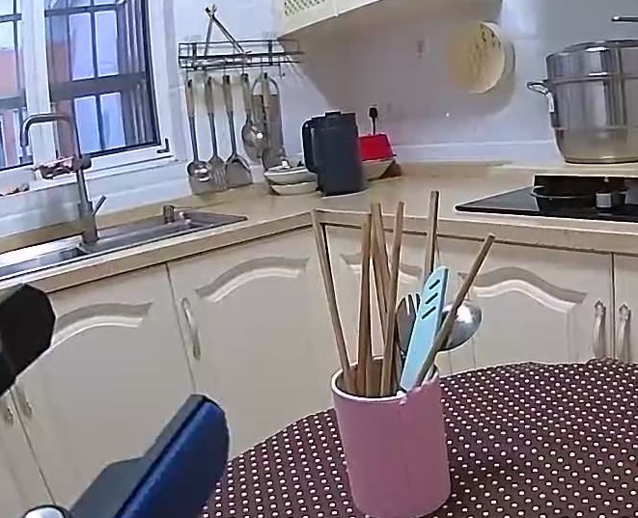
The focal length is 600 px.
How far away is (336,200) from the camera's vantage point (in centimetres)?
164.1

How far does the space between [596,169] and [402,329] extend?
2.426 feet

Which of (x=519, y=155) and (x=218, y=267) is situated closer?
(x=218, y=267)

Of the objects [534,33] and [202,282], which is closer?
[202,282]

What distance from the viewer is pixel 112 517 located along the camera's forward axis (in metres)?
0.083

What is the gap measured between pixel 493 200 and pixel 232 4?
1.207 m

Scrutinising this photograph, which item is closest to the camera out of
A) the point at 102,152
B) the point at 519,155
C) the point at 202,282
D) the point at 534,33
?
the point at 202,282

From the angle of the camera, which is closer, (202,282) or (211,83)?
(202,282)

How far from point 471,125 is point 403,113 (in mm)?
307

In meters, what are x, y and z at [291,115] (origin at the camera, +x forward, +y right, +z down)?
(2.080, -0.105, -0.504)

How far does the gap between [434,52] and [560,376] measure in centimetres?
145.4

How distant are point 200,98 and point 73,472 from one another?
1203 mm

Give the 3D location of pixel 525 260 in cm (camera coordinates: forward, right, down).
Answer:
(101.3, 36.4, 0.4)

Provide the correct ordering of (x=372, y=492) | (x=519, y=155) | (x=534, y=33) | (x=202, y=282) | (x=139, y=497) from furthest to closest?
(x=519, y=155) > (x=534, y=33) > (x=202, y=282) > (x=372, y=492) > (x=139, y=497)

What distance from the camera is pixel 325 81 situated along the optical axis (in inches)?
83.92

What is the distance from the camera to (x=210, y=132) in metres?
1.914

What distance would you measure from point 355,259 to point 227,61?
0.898 m

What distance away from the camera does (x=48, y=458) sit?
115.4cm

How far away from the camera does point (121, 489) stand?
0.090 metres

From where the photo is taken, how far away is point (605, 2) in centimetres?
128.4

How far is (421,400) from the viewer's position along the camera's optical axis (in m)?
0.407

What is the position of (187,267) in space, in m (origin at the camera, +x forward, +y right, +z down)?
(1.324, -0.297, 0.021)

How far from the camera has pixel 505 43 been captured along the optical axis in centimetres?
156.3
